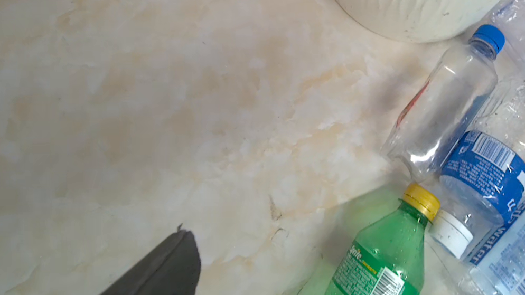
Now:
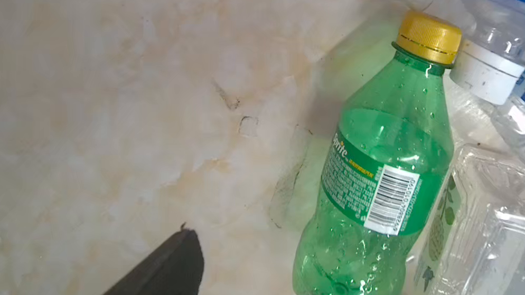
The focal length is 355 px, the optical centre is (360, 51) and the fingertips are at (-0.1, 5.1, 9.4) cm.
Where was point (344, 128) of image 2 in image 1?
[360, 241]
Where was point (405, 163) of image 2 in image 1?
[397, 272]
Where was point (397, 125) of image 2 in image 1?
[395, 245]
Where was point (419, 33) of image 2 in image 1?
[417, 194]
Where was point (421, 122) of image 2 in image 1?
[409, 249]
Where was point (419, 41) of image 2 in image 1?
[417, 199]
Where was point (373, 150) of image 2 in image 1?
[379, 255]
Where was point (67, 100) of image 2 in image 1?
[164, 174]
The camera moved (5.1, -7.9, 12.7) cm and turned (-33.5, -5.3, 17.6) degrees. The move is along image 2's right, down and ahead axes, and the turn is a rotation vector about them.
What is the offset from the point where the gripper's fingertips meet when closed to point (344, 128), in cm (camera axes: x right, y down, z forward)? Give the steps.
In image 1: (360, 241)
Lens distortion: small, but non-square pixels can throw off triangulation
Depth ≈ 17.4 cm
Right of the camera ≈ -0.8 cm
Down from the camera ≈ 3.5 cm
Offset = (right, down, depth) − fingertips = (-0.8, 3.5, 17.4) − (-0.1, 5.1, 9.4) = (-0.7, -1.6, 8.0) cm
Between the fingers? no
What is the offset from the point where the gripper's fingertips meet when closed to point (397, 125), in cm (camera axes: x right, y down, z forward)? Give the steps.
In image 1: (395, 245)
Lens distortion: small, but non-square pixels can throw off triangulation
Depth ≈ 16.5 cm
Right of the camera ≈ 1.7 cm
Down from the camera ≈ 3.2 cm
Offset = (right, down, depth) − fingertips = (1.7, 3.2, 16.5) − (-0.1, 5.1, 9.4) = (1.8, -1.9, 7.1) cm
Between the fingers? no
